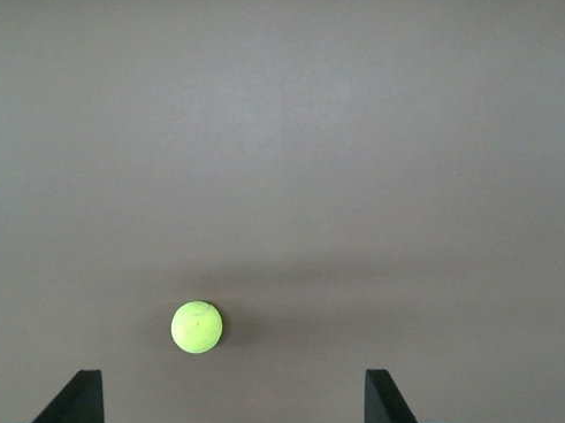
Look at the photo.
What's the camera depth reading for the point at (246,92)? I need it in centimeters. Format: JSON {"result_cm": 58.6}
Need depth of the point at (307,117) from the camera. I need it in centimeters. Format: JSON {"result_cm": 58.9}
What's the distance from my viewpoint to the point at (401,56)? I need it in centimeters. Format: JSON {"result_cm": 58.3}
